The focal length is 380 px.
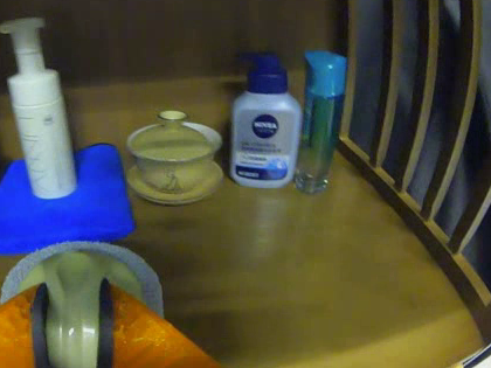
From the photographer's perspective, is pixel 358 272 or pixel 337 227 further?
pixel 337 227

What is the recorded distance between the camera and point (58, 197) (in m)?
0.298

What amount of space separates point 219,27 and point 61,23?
6.35 inches

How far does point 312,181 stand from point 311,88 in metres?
0.100

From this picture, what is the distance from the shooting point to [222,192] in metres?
0.360

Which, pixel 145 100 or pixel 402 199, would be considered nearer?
pixel 402 199

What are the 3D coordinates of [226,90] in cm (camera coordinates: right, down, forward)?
(-1.7, -11.2, 40.0)

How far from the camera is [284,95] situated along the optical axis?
0.322 m

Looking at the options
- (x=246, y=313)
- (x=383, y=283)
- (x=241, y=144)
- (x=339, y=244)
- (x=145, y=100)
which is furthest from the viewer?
(x=145, y=100)

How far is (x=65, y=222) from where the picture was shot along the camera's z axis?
0.885ft

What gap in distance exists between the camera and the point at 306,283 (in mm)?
267

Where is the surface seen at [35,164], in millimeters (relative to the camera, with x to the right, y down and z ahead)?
(-174, -17, 286)

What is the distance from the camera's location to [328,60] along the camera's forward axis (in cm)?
29.7

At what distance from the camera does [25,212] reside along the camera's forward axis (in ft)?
0.872

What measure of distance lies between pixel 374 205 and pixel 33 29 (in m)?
0.345

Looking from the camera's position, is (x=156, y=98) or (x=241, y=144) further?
(x=156, y=98)

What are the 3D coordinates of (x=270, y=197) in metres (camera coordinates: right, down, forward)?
(0.024, 0.014, 0.359)

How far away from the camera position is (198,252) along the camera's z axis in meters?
0.288

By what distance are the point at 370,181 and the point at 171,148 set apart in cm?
20.9

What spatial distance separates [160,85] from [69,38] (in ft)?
0.362

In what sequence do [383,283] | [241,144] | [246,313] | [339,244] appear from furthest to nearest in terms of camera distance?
1. [241,144]
2. [339,244]
3. [383,283]
4. [246,313]

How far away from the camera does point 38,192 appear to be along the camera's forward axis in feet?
0.968

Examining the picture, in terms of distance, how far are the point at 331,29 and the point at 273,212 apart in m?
0.230
